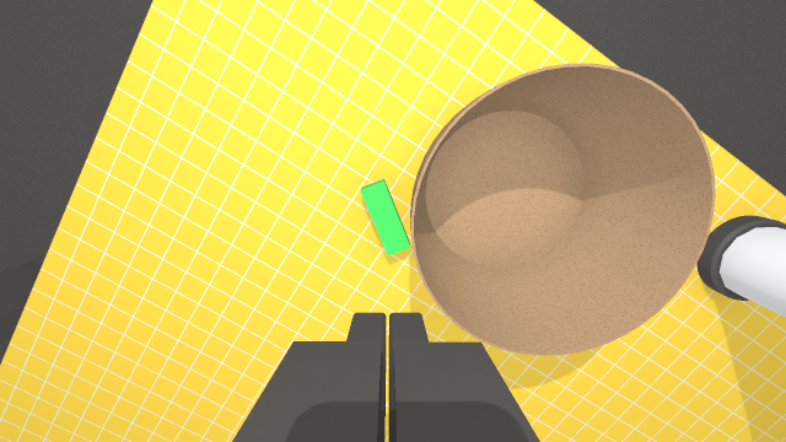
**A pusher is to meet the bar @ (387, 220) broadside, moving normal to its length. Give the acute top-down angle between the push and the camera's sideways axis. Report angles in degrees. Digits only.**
22

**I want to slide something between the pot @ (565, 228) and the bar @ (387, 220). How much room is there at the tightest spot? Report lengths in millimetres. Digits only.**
21

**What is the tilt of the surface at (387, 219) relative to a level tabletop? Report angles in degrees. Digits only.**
0

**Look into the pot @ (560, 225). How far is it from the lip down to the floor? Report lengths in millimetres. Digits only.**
125

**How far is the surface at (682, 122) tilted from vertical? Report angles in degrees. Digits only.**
2

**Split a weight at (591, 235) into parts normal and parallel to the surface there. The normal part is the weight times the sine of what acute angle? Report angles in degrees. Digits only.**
14

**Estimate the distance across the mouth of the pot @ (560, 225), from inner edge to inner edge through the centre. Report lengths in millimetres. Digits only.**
200

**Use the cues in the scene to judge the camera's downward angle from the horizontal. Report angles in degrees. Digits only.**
75

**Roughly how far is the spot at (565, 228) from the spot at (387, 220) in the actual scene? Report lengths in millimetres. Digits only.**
188

